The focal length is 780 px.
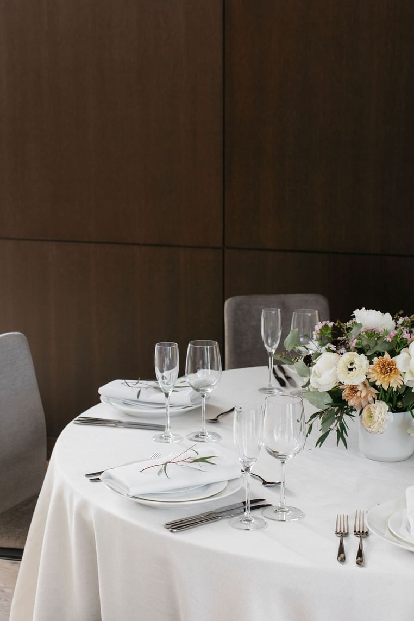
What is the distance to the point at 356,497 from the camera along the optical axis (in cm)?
155

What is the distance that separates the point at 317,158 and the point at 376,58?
19.4 inches

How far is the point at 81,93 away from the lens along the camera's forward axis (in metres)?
3.77

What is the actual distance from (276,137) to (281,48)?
40cm

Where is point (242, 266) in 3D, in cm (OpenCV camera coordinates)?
(17, -21, 367)

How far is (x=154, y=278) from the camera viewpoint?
380 cm

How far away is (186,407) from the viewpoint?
201cm

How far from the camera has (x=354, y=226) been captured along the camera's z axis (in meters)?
3.49

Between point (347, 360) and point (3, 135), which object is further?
point (3, 135)

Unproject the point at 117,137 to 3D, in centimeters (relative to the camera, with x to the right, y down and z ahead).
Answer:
(-44, -84, 375)

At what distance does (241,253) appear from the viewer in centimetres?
367

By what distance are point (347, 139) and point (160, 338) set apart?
4.27 feet

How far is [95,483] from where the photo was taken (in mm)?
1589

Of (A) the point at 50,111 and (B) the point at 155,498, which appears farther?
(A) the point at 50,111

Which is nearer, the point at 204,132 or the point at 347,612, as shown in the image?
the point at 347,612

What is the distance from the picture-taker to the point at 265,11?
11.4 ft

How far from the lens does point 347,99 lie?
11.2 feet

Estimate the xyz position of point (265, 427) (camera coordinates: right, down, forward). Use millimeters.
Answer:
(103, 205, 1373)

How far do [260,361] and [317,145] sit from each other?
108 centimetres

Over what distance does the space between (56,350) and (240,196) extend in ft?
4.10

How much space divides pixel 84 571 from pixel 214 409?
64 cm

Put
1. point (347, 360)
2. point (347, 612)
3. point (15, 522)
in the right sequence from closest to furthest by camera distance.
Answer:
1. point (347, 612)
2. point (347, 360)
3. point (15, 522)

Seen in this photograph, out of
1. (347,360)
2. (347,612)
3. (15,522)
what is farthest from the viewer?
(15,522)
